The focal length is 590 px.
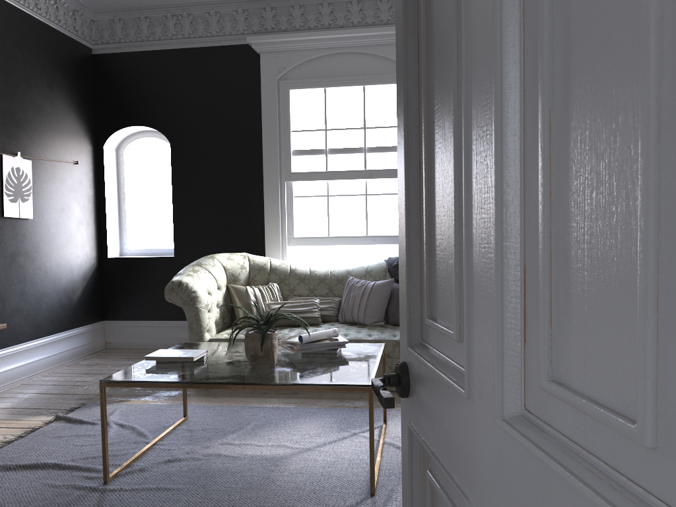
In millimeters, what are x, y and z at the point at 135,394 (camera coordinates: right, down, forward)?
(-1703, 1084, 4910)

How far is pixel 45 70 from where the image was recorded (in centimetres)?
598

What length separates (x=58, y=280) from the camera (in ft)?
20.2

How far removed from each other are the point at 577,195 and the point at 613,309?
13 cm

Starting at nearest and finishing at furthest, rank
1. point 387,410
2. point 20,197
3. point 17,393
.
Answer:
point 387,410 → point 17,393 → point 20,197

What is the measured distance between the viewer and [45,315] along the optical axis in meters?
5.93

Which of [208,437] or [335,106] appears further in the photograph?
[335,106]

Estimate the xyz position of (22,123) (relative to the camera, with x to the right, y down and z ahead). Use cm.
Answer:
(-303, -136, 562)

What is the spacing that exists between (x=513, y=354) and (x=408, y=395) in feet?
1.81

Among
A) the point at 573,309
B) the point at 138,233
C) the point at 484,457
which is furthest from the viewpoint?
the point at 138,233

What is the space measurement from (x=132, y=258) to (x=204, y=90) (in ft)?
6.98

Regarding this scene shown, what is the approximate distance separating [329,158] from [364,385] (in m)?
3.98

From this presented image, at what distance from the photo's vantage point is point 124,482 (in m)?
3.14

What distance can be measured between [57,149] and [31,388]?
99.1 inches

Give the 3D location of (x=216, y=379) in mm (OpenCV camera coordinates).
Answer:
(-634, 597, 3048)

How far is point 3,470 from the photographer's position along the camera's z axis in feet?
10.9

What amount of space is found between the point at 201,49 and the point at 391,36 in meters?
2.18

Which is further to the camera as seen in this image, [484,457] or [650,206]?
[484,457]

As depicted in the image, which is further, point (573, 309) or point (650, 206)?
point (573, 309)

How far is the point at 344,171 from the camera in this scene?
6406 millimetres

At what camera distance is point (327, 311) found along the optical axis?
569 cm

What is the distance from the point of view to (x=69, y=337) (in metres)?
6.30

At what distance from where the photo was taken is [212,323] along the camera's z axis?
5257 mm
